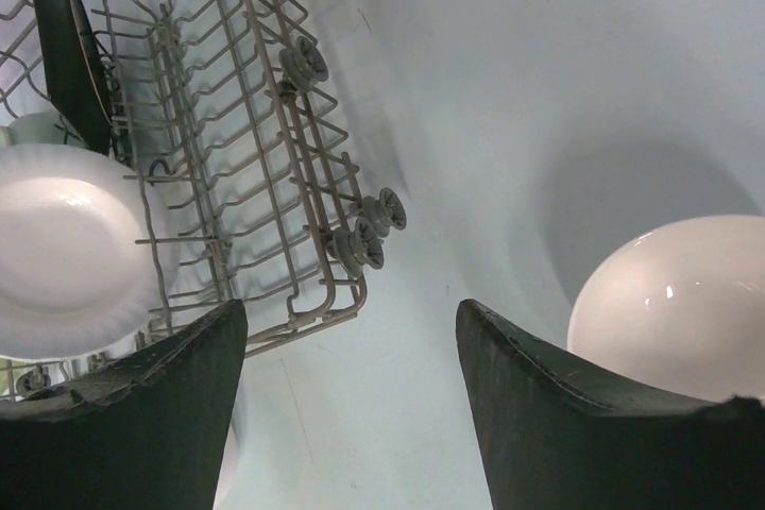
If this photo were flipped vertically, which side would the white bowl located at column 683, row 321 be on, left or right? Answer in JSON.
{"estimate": "right"}

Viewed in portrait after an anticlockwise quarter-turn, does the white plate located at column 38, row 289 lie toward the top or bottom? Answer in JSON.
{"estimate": "bottom"}

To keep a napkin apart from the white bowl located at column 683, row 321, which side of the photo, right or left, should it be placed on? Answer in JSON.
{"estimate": "left"}

